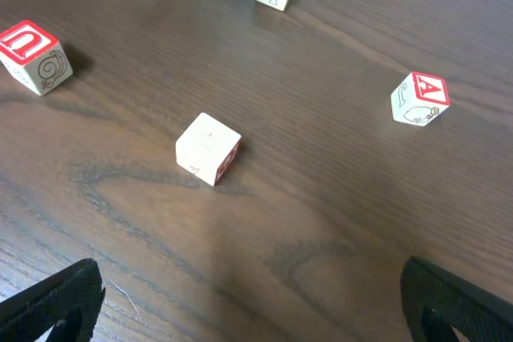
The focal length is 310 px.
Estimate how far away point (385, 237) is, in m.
0.213
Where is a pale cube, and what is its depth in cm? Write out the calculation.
Pixel: (418, 98)
Opposite edges: (415, 125), (425, 74)
Size in the image = √((425 - 415)² + (125 - 74)²) = 52 px
Actual size ≈ 4.1 cm
Distance = focal length · actual size / size in the image = 310 · 4.1 / 52 = 24.4 cm
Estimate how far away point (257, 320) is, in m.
0.177
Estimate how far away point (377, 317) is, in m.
0.189
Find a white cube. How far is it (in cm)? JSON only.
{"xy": [26, 47], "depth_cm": 19.5}
